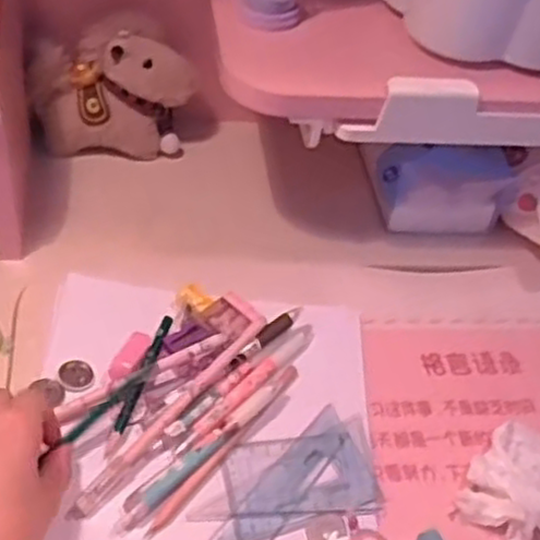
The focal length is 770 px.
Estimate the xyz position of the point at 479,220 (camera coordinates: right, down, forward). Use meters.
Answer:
(0.164, -0.037, 0.640)

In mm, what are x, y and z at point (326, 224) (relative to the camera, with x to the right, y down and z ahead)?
(45, -36, 643)

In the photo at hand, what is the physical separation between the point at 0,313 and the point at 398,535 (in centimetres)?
29.7

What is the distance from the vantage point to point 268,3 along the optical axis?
1.781 feet

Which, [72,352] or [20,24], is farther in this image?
[20,24]

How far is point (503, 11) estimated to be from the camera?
51.8 centimetres

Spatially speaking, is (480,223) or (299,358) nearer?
(299,358)

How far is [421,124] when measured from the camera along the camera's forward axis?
1.696 ft

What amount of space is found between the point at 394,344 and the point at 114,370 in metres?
0.200

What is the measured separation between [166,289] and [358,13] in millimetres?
234

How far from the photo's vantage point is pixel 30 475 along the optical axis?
360 mm

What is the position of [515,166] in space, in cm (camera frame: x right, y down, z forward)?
(18.9, -7.8, 63.6)

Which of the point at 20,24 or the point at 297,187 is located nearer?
the point at 20,24

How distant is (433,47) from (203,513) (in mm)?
344

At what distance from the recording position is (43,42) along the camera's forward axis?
609mm

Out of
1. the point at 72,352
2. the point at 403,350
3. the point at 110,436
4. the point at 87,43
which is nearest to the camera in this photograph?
the point at 110,436

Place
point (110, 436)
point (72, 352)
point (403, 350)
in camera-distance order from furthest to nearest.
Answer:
1. point (403, 350)
2. point (72, 352)
3. point (110, 436)

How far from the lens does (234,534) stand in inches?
16.76

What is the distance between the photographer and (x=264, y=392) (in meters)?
0.481

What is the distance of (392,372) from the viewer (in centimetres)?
53.3

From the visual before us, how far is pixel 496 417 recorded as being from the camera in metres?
0.519

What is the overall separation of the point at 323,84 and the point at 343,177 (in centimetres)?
17.6

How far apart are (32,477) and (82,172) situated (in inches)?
12.64
